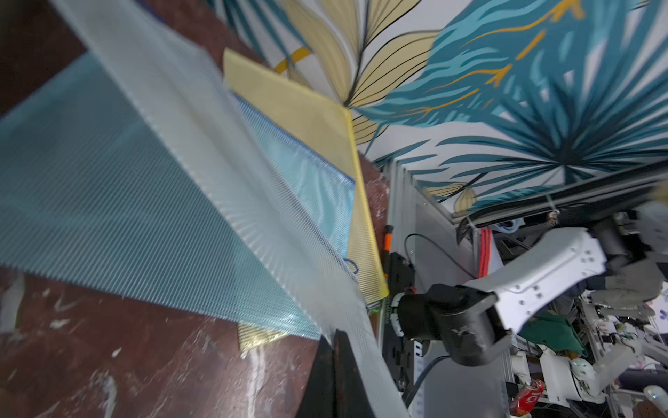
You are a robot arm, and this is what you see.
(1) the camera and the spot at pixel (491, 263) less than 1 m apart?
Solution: yes
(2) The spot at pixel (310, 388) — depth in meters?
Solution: 0.066 m
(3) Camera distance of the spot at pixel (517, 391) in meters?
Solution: 0.585 m
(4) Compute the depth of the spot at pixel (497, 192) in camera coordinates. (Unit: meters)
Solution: 0.577 m
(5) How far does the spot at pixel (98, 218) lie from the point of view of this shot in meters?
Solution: 0.189 m
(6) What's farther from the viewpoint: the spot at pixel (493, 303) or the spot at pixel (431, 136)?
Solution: the spot at pixel (431, 136)
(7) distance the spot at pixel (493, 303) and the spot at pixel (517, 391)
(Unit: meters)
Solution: 0.508 m
